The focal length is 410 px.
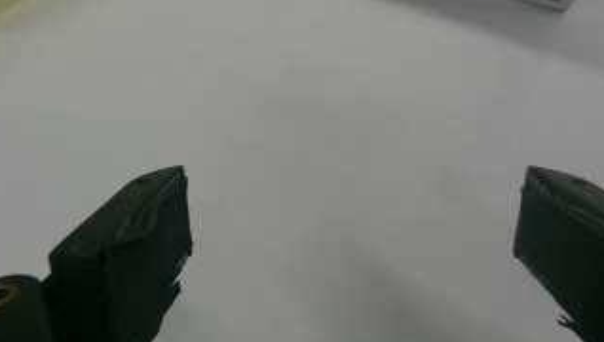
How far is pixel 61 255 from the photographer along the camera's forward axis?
6.3 cm

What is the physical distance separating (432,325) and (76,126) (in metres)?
0.159

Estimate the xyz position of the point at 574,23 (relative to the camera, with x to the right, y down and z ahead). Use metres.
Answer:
(0.141, -0.076, 0.207)

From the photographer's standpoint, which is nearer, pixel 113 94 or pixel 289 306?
pixel 289 306

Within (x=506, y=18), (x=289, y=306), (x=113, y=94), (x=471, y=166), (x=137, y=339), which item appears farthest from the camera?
(x=506, y=18)

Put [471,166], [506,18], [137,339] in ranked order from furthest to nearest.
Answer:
[506,18], [471,166], [137,339]

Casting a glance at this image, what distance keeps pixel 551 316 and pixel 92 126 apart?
186 millimetres

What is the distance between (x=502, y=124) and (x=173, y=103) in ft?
0.466

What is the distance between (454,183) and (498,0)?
4.91 inches

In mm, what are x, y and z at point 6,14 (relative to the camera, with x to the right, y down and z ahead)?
(-155, -82, 219)

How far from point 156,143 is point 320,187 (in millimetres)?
70

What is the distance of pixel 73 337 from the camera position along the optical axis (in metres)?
0.066

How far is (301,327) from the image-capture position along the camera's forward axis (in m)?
0.130

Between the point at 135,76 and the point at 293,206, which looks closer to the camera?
the point at 293,206

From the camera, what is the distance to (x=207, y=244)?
0.146 meters

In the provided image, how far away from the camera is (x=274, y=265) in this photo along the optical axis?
0.462 feet

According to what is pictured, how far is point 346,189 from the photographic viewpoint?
6.16 inches

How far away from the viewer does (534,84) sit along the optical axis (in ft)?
0.603

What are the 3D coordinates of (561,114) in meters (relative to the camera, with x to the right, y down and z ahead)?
(0.112, -0.024, 0.173)

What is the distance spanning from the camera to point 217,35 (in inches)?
8.15

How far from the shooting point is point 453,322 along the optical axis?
129 mm

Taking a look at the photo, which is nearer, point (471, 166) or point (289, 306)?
point (289, 306)
